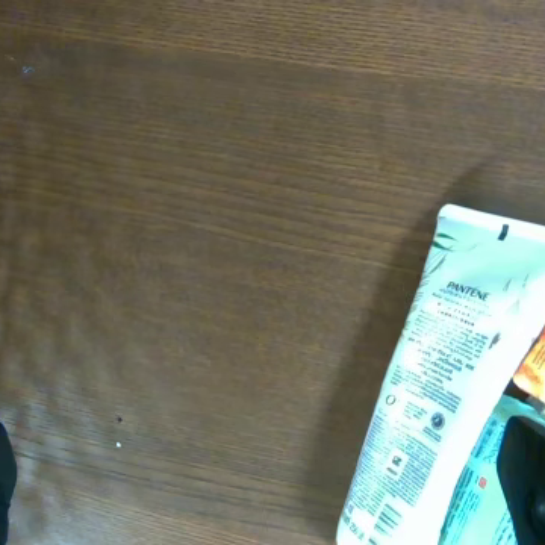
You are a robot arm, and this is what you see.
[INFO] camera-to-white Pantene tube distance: 0.230 metres
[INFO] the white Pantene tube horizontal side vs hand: right
